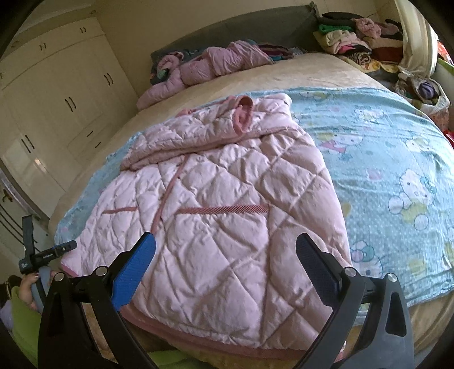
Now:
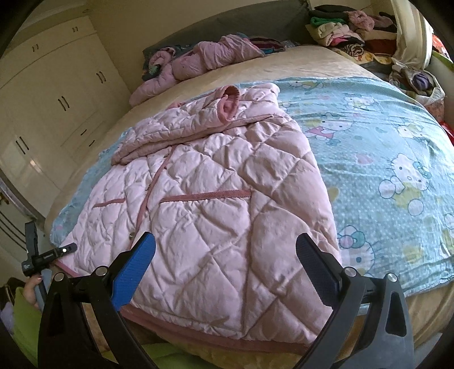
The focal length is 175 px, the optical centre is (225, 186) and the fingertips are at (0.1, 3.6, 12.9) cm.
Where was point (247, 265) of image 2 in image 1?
[267, 278]
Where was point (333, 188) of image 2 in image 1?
[346, 204]
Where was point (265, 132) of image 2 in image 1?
[280, 146]
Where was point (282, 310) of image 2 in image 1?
[299, 320]
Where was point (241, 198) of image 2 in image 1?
[260, 214]
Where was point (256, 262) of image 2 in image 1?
[275, 277]
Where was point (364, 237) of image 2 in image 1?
[373, 251]
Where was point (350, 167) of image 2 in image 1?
[361, 183]
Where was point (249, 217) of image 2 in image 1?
[268, 232]
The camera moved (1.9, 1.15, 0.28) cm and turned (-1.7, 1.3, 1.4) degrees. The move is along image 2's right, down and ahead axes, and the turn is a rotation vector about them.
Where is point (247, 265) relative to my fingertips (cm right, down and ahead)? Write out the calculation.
In image 1: (267, 278)
Lens distortion: too large to triangulate
Depth ≈ 15.2 cm
Right of the camera ≈ 2.1 cm
Down from the camera ≈ 7.5 cm
From the fingertips = (right, down, depth) − fingertips = (2.1, 7.5, 15.2) − (0.1, 3.6, 12.9) = (2.0, 3.9, 2.3) cm
Between the fingers? no
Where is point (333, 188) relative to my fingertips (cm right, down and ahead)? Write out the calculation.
In image 1: (346, 204)
Lens distortion: too large to triangulate
Depth ≈ 19.4 cm
Right of the camera ≈ 13.8 cm
Down from the camera ≈ 0.3 cm
From the fingertips = (right, down, depth) − fingertips = (13.8, 0.3, 19.4) − (0.1, 3.6, 12.9) = (13.7, -3.3, 6.5) cm
Between the fingers? no
